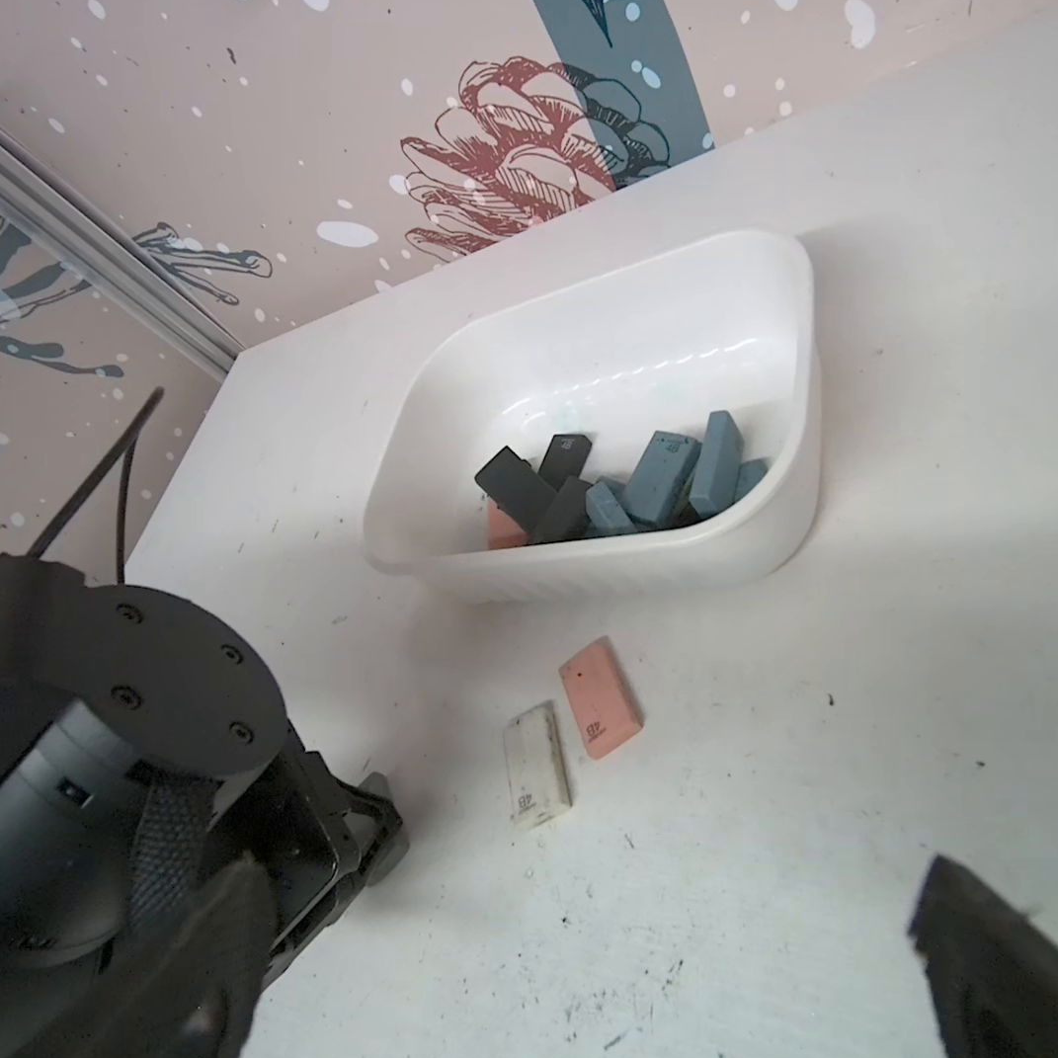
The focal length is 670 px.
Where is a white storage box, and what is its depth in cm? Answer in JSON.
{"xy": [680, 337], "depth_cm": 37.2}
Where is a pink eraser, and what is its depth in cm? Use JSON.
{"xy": [608, 715], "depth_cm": 29.3}
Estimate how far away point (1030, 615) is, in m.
0.237
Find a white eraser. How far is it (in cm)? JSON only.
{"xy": [535, 765], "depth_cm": 30.0}
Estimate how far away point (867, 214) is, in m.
0.374
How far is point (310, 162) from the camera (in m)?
0.611
